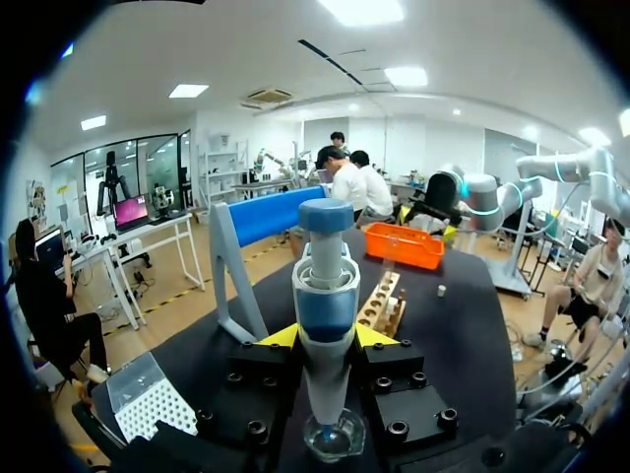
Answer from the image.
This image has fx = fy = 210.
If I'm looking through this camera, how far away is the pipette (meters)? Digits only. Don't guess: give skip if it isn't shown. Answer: 0.08
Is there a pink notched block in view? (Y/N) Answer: N
